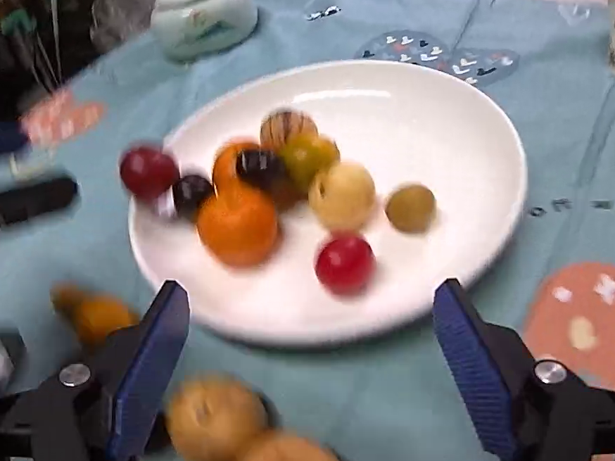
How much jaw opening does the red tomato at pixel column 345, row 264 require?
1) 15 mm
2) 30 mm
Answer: 2) 30 mm
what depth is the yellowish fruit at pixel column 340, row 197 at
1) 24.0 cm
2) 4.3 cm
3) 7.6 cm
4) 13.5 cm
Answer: 1) 24.0 cm
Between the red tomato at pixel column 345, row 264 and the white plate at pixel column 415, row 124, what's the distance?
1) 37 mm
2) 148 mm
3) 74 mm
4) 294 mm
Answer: 2) 148 mm
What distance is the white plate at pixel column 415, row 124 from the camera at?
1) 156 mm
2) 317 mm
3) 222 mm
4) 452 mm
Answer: 2) 317 mm
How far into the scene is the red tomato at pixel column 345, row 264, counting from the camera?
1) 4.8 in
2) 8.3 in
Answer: 2) 8.3 in
